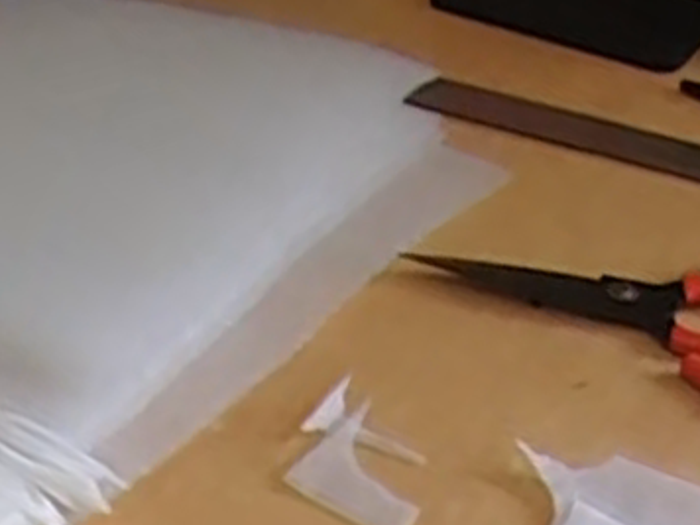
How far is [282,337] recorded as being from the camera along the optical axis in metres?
0.564

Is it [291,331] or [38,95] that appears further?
[38,95]

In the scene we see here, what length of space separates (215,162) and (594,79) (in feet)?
0.700

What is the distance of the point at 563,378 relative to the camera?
54.0 centimetres

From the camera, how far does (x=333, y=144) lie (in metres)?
0.650

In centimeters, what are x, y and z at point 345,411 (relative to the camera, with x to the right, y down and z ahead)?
(-0.1, 5.9, 53.3)

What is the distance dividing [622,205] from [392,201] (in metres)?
0.111

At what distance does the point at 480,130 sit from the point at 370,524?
0.250m

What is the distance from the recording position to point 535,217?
2.045ft

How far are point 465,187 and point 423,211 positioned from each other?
0.030 metres

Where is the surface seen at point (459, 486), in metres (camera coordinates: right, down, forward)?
(0.042, 0.084, 0.505)

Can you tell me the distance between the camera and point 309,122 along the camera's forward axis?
65.6 cm

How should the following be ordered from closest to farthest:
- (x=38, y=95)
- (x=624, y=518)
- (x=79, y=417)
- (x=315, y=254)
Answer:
(x=624, y=518)
(x=79, y=417)
(x=315, y=254)
(x=38, y=95)

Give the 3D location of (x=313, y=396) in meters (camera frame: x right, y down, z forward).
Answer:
(-0.014, 0.053, 0.544)

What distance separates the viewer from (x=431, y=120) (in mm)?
675

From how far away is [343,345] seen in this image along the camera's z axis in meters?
0.564

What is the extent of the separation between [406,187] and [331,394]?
0.452ft

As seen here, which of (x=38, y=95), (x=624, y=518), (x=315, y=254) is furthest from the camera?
(x=38, y=95)

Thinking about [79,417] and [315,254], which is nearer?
[79,417]

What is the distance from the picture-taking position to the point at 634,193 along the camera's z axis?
634mm

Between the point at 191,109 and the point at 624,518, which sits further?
the point at 191,109

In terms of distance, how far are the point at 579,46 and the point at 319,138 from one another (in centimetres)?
18.4

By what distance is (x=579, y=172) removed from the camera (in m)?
0.648
